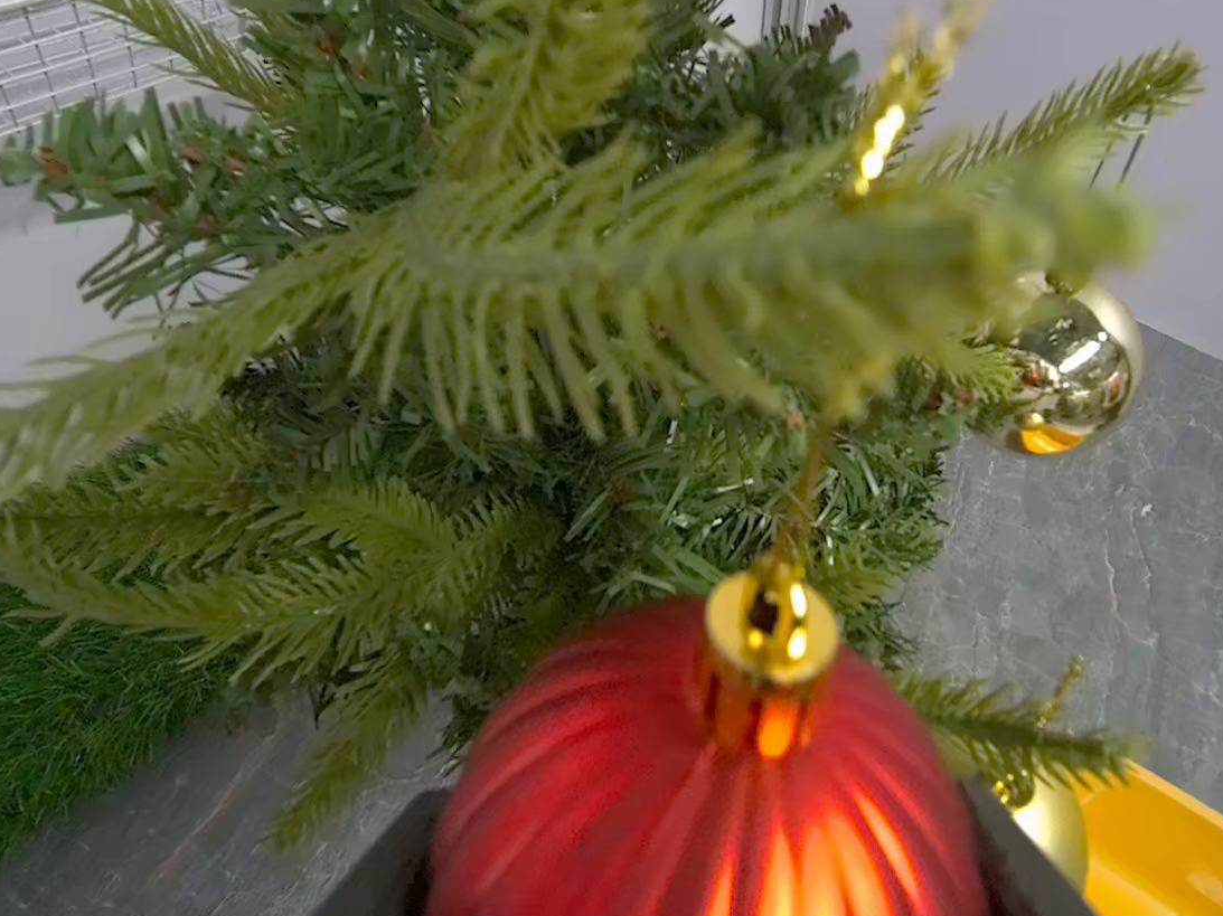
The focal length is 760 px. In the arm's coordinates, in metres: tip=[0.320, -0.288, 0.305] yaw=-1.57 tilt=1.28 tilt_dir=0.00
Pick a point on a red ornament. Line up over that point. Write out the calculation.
Red ornament: at (706, 858)
Going straight down, the gripper lands at: (685, 830)
Offset right in the picture ≈ 0.001 m
Offset up in the picture ≈ -0.013 m
Picture right, in the arm's axes = (cos(yaw), sin(yaw)) = (cos(-1.57), sin(-1.57)) = (0.001, -1.000)
Picture up, in the arm's axes = (-sin(yaw), cos(yaw)) = (1.000, 0.001)
Move = offset right × picture right + offset up × picture up = 0.001 × (0.001, -1.000) + (-0.013) × (1.000, 0.001) = (-0.013, -0.001) m
Goal = tip + move = (0.320, -0.288) + (-0.013, -0.001) = (0.307, -0.289) m
Distance to move = √((-0.013)² + (-0.001)²) = 0.013 m
Lined up before the move (within 0.02 m)? 0.013 < 0.02, so yes
